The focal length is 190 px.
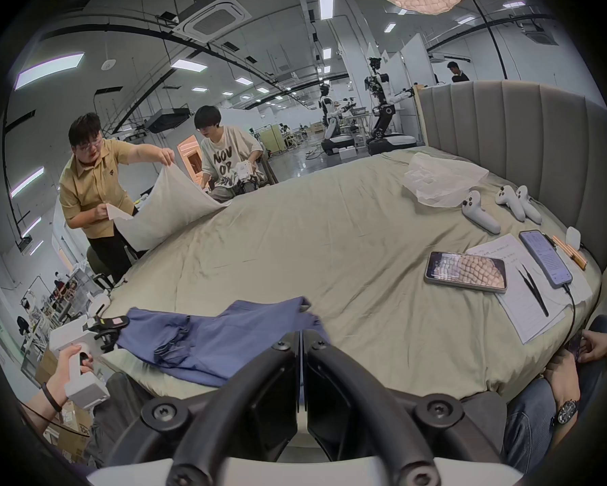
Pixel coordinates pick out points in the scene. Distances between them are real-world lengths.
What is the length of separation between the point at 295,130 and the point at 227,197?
19.796 ft

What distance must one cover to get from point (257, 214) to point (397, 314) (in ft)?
2.18

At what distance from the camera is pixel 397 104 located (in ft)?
9.21

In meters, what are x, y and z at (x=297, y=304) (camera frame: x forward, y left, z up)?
(0.312, 0.011, -0.103)

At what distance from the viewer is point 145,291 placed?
585 millimetres

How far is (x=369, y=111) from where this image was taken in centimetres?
323.5

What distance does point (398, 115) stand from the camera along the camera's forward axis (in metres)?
3.18

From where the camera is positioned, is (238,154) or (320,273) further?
(238,154)

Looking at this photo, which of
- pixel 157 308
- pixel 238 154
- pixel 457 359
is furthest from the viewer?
pixel 238 154

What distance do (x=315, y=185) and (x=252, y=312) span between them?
0.66 m

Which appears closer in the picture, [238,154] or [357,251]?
[357,251]

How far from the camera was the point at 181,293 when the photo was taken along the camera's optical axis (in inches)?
18.93

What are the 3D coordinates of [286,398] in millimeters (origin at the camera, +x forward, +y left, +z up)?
(71, 8, -73)

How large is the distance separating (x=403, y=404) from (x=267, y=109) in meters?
8.11

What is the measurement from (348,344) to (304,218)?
1.421 ft

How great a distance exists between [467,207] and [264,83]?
26.974 feet

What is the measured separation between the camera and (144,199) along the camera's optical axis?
85.71 inches

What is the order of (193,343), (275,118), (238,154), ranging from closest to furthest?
1. (193,343)
2. (238,154)
3. (275,118)

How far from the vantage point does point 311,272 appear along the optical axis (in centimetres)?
39.2

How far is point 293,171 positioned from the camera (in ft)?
12.57

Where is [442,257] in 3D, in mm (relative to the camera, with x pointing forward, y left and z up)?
(293, -253, -26)

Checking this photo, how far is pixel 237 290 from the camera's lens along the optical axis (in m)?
0.42

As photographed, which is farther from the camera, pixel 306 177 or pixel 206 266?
pixel 306 177
